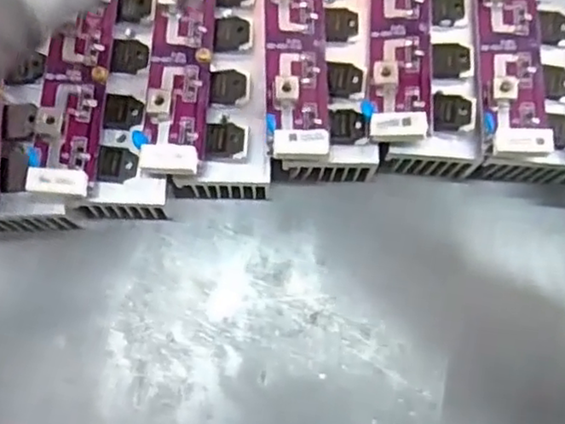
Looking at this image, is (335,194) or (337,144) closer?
(337,144)

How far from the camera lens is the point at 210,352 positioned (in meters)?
0.301

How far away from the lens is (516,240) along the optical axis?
0.313 meters

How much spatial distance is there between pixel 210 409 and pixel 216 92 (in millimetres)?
139

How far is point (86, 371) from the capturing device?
303 millimetres

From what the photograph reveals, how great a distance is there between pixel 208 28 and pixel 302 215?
0.096 metres

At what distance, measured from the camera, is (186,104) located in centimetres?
28.1

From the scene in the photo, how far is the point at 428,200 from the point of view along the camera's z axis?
1.038 feet

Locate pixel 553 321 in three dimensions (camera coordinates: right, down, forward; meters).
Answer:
(0.123, 0.049, 0.305)

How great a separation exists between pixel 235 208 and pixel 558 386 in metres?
0.165

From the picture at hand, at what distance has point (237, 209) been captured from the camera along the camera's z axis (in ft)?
1.022

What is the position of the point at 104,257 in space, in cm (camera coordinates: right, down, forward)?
(-8.4, 2.1, 31.2)

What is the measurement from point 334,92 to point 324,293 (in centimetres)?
9.1

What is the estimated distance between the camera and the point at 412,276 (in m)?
0.309

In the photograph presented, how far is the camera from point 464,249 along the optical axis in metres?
0.313

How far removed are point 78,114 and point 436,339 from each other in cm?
18.6

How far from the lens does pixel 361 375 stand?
29.9cm

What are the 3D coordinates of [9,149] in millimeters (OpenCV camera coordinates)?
(-117, -27, 281)

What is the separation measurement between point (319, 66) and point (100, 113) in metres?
0.097
